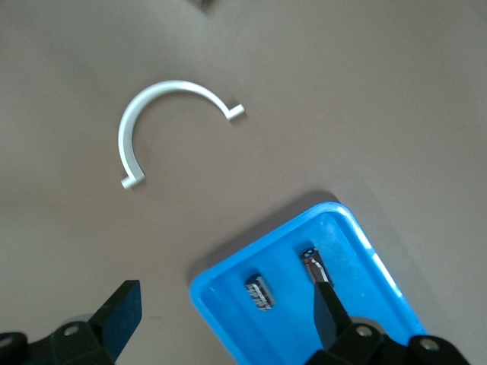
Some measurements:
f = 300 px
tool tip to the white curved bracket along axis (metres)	0.236
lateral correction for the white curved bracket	left
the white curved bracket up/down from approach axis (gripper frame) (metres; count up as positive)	+0.168
